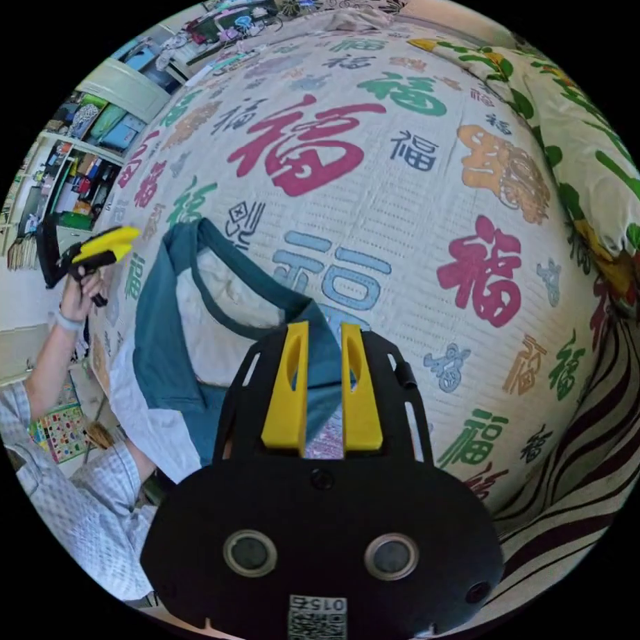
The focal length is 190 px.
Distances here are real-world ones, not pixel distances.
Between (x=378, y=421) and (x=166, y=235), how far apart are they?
36.8 cm

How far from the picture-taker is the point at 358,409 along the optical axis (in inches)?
2.62

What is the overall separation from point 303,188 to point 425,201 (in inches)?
5.61

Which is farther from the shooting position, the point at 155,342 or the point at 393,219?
the point at 155,342

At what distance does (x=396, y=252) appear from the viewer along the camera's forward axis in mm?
190

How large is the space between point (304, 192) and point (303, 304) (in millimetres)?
135

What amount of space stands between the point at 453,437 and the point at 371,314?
0.199 meters

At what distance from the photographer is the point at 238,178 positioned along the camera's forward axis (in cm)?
22.3

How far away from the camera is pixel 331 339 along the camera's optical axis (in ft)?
0.648

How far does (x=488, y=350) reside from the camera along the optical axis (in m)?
0.173

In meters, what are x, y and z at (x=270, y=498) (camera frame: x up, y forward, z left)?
(-0.046, 0.037, 0.014)

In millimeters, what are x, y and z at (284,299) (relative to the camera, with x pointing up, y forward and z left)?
(22, 209, 39)

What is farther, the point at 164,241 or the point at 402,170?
the point at 164,241

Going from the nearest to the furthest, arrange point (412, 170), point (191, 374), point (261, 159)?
point (412, 170)
point (261, 159)
point (191, 374)

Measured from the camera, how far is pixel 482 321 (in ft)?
0.569

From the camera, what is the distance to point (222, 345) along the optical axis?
0.233m

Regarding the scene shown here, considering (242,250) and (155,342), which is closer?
(242,250)

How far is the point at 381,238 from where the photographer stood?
0.192m

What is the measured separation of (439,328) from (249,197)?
0.281 metres

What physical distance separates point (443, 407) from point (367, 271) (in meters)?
0.182

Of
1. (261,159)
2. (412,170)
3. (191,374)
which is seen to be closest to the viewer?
(412,170)

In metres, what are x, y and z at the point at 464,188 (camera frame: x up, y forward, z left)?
(0.165, 0.167, -0.175)

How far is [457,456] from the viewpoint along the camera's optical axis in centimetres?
18.7
